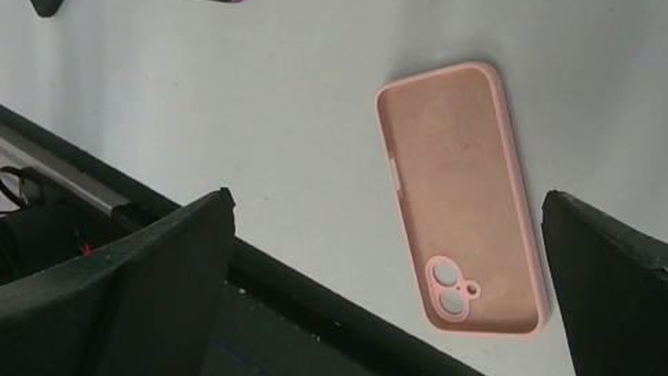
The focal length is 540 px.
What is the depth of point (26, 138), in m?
0.587
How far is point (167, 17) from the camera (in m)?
0.413
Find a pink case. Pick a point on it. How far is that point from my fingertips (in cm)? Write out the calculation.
Where the fingertips would meet: at (387, 199), depth ~ 14.9 cm
Pink case: at (457, 197), depth ~ 30.5 cm
Ahead = object depth - fingertip depth = 30.5 - 14.9 = 15.6 cm
Right of the fingertips ~ 3.9 cm
Down from the fingertips ~ 1.7 cm
Straight-line distance = sqrt(ahead**2 + right**2 + down**2) = sqrt(15.6**2 + 3.9**2 + 1.7**2) = 16.2 cm
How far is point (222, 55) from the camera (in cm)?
38.9
